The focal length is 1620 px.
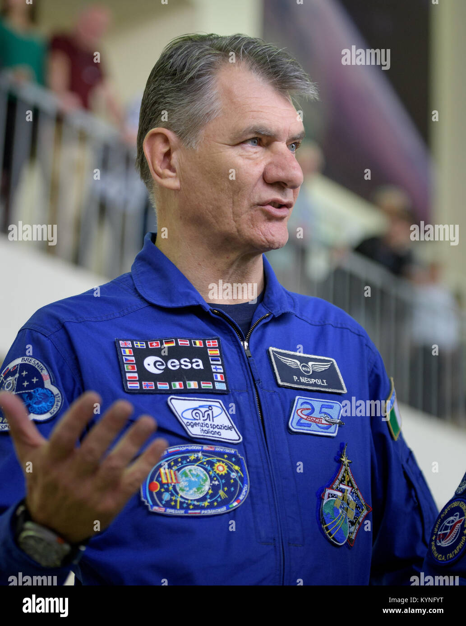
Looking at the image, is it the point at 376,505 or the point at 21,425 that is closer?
the point at 21,425

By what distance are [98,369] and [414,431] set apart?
28.2ft

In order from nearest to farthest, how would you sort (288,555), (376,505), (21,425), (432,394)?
(21,425)
(288,555)
(376,505)
(432,394)

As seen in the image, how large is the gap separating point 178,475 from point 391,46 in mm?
14559

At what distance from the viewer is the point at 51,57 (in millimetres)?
8891

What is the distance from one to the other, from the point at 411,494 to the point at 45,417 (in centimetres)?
91

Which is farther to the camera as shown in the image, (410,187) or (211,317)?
(410,187)

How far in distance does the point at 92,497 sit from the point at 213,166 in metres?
1.30

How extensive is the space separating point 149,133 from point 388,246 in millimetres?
8753

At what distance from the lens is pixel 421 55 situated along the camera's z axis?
1778 centimetres

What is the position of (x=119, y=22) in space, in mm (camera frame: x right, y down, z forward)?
(-883, -2268, 12633)

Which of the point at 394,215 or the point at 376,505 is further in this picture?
the point at 394,215

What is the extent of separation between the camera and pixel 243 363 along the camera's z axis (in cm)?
304

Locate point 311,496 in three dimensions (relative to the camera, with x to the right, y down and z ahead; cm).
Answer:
(14, 33, 288)

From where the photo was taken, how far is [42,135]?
870 cm

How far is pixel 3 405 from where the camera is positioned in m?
2.06

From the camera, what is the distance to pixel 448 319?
1278 cm

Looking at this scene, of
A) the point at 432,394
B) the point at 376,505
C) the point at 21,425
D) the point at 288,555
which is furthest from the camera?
the point at 432,394

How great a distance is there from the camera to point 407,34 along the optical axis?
17.4 m

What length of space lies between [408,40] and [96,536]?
15.3 meters

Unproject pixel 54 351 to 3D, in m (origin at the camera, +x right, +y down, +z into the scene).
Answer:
(-0.32, 0.07, 2.86)

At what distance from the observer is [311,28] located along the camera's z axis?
1412 cm

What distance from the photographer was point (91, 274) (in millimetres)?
8875
